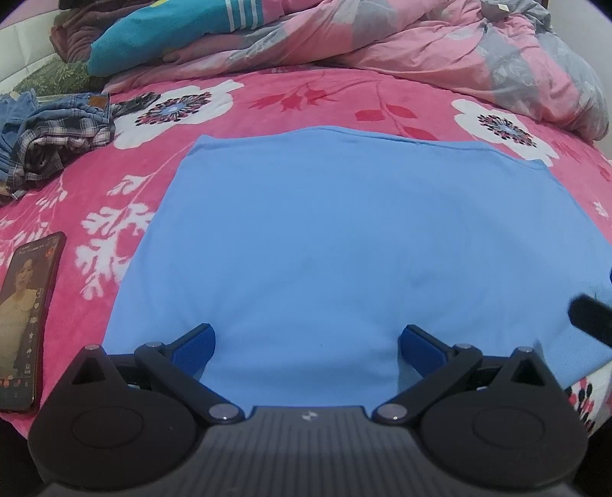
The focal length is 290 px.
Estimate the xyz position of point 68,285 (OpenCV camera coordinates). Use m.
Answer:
(-0.176, 0.016, 0.155)

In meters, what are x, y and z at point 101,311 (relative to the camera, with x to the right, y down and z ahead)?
(-0.134, 0.031, 0.148)

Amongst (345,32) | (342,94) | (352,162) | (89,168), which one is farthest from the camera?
(345,32)

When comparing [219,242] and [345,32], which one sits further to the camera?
[345,32]

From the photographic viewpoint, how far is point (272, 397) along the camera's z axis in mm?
123

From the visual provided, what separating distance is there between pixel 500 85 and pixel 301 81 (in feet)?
1.486

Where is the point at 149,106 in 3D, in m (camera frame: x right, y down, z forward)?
(-0.293, -0.290, 0.411)

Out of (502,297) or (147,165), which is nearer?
(502,297)

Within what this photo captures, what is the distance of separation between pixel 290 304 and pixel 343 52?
0.644 meters

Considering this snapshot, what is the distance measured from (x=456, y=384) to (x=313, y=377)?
0.073m

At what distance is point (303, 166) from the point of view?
237mm

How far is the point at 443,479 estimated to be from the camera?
0.039 m

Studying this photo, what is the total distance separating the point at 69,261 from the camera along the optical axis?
6.60 inches

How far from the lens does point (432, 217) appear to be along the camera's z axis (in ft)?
0.672

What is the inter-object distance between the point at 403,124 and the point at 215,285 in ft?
1.098

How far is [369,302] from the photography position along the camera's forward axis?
0.519 ft

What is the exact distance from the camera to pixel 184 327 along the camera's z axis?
143mm

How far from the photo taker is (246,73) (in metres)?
0.491

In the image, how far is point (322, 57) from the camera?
53.2cm

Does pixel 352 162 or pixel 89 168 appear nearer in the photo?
pixel 352 162

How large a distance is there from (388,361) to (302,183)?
149 mm

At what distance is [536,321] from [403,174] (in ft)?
0.547

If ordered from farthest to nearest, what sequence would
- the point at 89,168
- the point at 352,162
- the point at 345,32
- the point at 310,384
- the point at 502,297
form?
the point at 345,32
the point at 89,168
the point at 352,162
the point at 502,297
the point at 310,384
